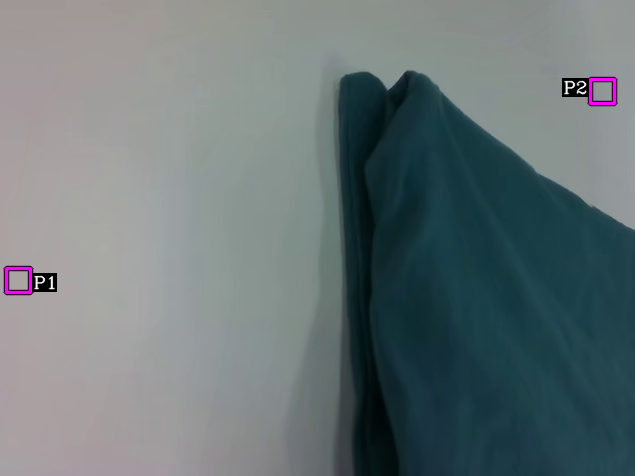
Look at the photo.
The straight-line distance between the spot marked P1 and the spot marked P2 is 57.0 cm.
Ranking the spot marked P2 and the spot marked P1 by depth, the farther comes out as the spot marked P2.
